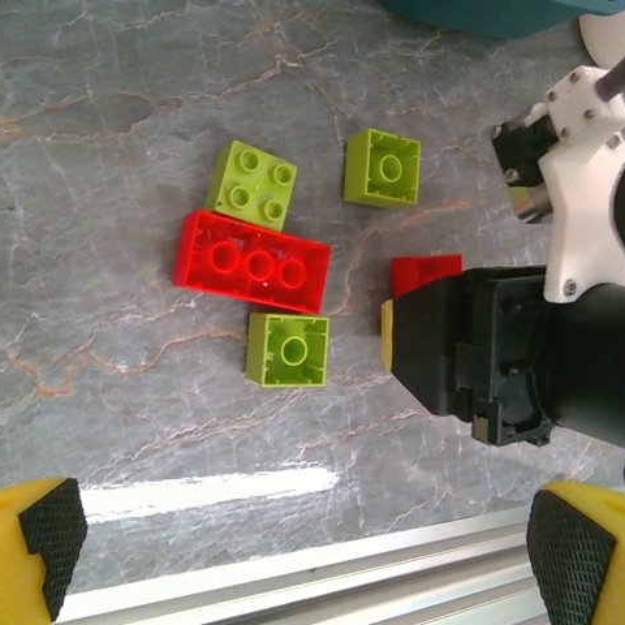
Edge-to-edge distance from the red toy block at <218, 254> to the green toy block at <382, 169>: 0.031 metres
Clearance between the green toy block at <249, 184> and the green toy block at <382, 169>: 0.035 metres
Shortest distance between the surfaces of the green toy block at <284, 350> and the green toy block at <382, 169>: 0.059 metres
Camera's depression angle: 61°
